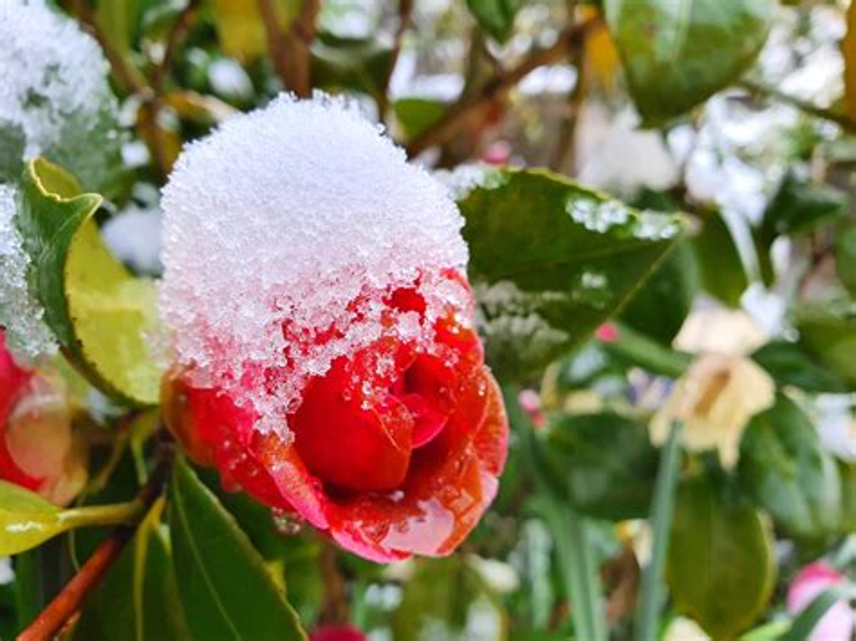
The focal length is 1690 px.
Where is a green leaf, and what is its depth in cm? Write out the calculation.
Position in the image: (87, 287)
Endpoints: (31, 163), (141, 403)
Apparent span = √((141 - 31)² + (403 - 163)²) = 264 px
Real span ≈ 4.2 cm
Depth = focal length × real span / apparent span = 1690 × 4.2 / 264 = 26.9 cm
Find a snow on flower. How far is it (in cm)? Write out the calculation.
Position in the image: (327, 331)
Endpoints: (244, 118), (418, 551)
Apparent span = √((418 - 244)² + (551 - 118)²) = 467 px
Real span ≈ 6.6 cm
Depth = focal length × real span / apparent span = 1690 × 6.6 / 467 = 23.9 cm
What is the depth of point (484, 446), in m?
0.253
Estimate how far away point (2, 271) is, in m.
0.244
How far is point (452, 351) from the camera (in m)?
0.240
